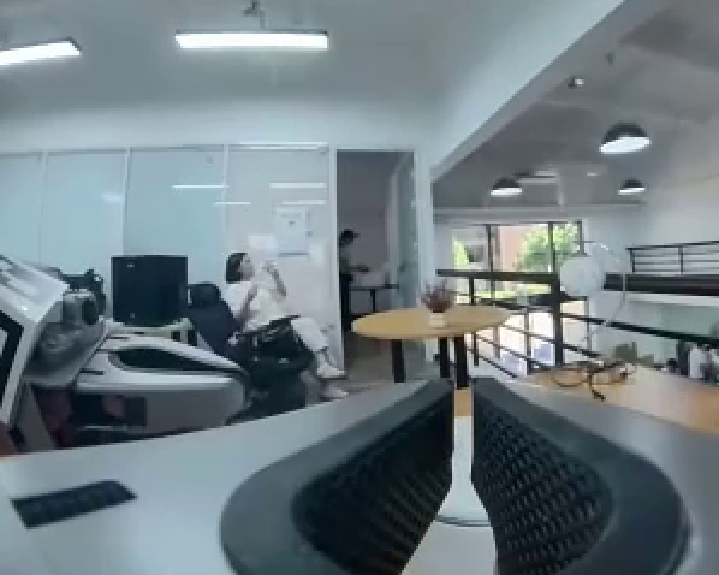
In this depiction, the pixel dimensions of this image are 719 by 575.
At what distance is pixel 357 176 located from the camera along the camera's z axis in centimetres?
457.7

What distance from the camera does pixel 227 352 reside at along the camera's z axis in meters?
2.565

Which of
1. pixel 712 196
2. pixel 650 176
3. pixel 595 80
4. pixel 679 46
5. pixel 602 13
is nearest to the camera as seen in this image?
pixel 602 13

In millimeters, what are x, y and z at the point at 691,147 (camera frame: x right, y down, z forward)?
(6343, -2458, 4786)

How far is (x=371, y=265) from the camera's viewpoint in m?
5.485

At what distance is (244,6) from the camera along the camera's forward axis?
9.723 ft

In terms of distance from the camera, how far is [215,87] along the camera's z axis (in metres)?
3.655

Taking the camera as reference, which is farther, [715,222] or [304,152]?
[715,222]

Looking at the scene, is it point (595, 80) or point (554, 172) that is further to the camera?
point (554, 172)

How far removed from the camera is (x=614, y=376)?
2.831 ft

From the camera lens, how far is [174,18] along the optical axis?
10.106 ft

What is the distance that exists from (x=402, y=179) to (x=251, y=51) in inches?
91.23

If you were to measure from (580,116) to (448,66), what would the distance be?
3.473 metres

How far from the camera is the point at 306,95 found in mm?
3729

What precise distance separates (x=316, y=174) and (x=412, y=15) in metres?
1.998

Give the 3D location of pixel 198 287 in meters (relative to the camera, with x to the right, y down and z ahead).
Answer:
(-1.245, 0.028, 2.865)

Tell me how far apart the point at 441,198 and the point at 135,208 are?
16.303 feet

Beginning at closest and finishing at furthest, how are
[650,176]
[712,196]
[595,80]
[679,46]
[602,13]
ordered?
[602,13]
[679,46]
[595,80]
[712,196]
[650,176]

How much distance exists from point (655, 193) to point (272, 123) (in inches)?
306.09

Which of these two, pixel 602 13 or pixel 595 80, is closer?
pixel 602 13

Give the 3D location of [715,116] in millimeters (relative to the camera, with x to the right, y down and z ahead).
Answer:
(6372, -2851, 4069)

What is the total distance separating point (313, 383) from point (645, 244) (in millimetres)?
7871

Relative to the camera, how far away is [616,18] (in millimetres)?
1028
